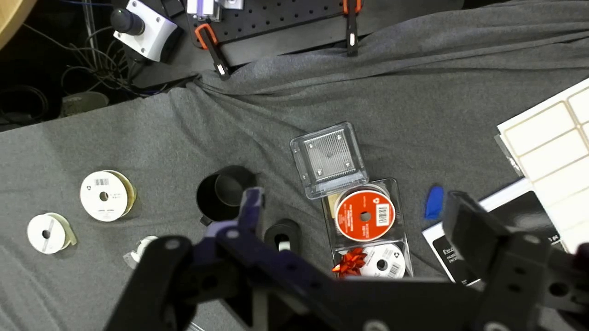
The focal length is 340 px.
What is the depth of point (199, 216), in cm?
66.7
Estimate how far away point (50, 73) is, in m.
1.303
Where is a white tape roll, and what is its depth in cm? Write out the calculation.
Pixel: (49, 233)
Edge pixels: (29, 241), (68, 224)
Size in the image = √((68 − 29)² + (241 − 224)²) = 43 px
Actual size ≈ 9.2 cm
Distance from the camera = focal length × actual size / size in the image = 340 × 9.2 / 43 = 72.7 cm
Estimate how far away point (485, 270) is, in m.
0.129
